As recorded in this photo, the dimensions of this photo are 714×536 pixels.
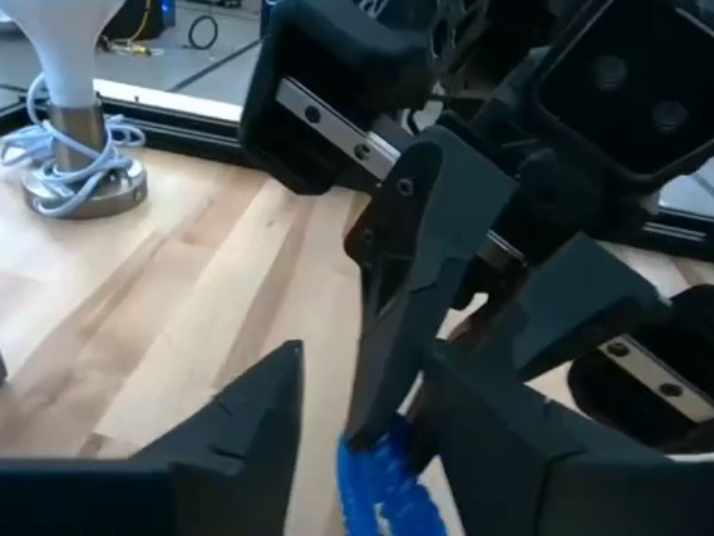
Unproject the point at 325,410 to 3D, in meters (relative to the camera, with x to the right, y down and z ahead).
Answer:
(-0.018, 0.077, 0.261)

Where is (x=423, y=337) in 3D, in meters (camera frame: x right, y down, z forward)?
(0.015, 0.016, 0.114)

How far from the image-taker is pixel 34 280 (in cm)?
30.2

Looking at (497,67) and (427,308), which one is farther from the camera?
(497,67)

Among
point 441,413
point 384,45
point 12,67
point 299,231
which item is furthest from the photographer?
point 12,67

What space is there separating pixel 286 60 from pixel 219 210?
281mm

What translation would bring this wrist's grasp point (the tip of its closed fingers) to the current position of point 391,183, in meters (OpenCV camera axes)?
(0.008, -0.045, 0.035)

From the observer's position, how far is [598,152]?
0.480 feet

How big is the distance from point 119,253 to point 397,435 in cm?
30.1

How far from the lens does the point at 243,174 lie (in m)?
0.478

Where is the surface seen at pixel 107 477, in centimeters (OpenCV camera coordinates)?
(-1.8, 1.5, 3.3)

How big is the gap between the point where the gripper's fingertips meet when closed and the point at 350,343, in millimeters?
199

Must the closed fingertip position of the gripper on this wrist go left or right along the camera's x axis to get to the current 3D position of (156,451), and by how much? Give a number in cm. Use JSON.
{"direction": "left", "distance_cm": 2.7}

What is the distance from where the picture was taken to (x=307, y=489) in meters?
0.222

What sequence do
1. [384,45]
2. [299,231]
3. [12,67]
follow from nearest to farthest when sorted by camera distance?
[384,45]
[299,231]
[12,67]

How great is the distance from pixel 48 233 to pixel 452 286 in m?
0.343

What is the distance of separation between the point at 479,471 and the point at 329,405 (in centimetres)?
19.2

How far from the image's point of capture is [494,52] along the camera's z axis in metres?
0.233

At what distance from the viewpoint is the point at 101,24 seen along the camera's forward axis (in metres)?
0.328

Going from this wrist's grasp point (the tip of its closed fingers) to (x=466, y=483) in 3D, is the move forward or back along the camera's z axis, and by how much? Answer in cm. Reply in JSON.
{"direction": "back", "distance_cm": 2.5}

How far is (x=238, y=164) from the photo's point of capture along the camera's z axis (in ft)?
1.620

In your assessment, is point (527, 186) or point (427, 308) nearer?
point (427, 308)

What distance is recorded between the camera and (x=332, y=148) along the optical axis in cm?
17.4

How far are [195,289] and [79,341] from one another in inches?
3.16

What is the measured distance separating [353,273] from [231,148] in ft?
0.700

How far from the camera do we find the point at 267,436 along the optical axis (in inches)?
2.53

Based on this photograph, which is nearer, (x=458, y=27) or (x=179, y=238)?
(x=458, y=27)
